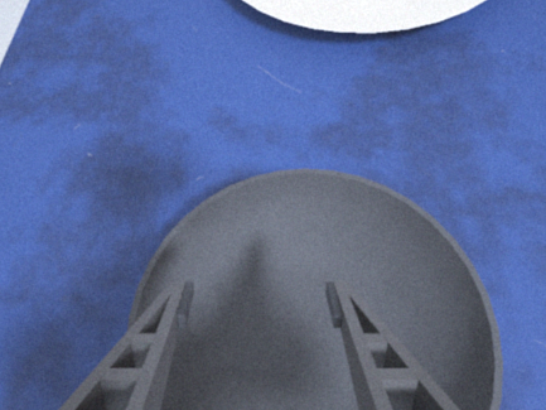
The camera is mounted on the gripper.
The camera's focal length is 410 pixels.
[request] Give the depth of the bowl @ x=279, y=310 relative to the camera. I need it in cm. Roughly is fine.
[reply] 22 centimeters
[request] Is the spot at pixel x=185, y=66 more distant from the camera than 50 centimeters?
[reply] no
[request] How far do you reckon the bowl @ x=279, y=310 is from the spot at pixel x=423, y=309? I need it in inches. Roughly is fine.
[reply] 3 inches
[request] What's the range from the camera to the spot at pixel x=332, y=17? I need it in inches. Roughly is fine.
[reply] 12 inches
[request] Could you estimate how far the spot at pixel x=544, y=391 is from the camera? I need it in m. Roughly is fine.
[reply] 0.20 meters
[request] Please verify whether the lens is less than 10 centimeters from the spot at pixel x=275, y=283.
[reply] no
